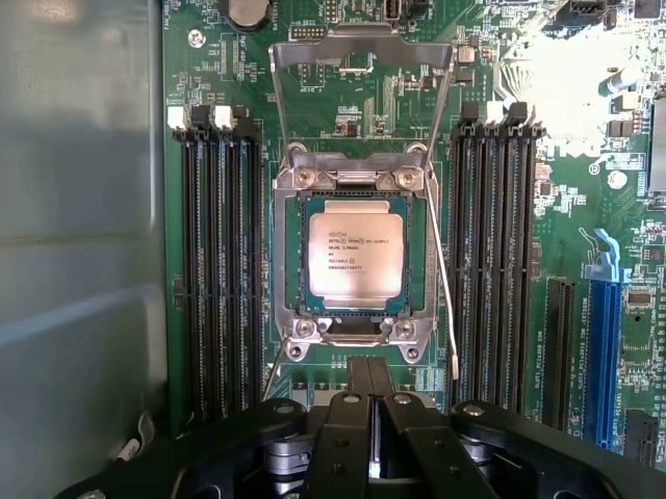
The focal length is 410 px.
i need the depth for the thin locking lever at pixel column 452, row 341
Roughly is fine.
About 191 mm.
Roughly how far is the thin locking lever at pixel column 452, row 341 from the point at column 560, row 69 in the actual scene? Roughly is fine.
roughly 134 mm
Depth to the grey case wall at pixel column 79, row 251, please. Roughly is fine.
Somewhere near 136 mm.
